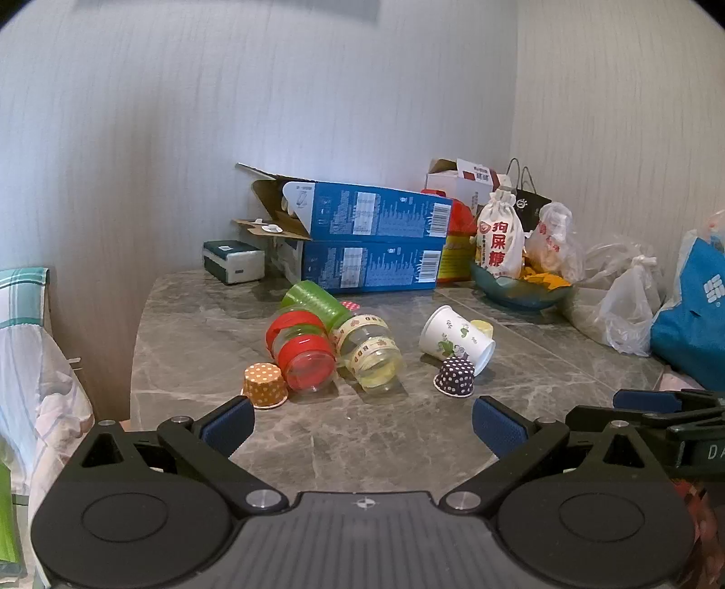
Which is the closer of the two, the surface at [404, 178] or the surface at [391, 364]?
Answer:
the surface at [391, 364]
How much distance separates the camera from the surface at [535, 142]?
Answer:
942 millimeters
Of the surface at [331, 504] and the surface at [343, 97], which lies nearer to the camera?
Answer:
the surface at [331, 504]
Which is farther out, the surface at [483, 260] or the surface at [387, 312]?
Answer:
the surface at [483, 260]
